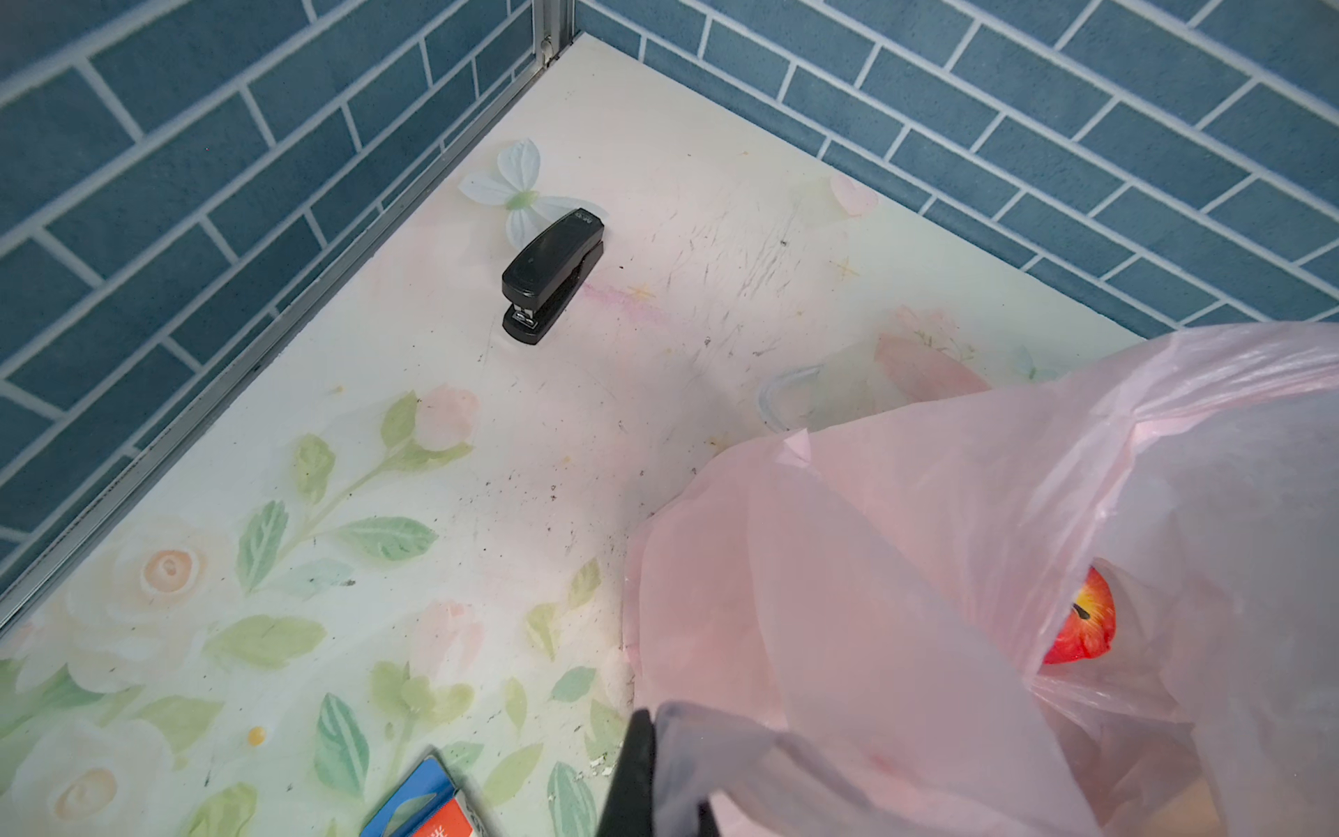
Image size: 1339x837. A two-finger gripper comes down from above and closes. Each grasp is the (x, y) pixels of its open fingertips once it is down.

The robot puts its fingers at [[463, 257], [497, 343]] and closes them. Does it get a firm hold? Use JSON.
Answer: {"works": false, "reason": "slips"}

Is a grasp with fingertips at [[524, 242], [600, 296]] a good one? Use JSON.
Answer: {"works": true}

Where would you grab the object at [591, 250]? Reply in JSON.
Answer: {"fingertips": [[477, 294], [599, 300]]}

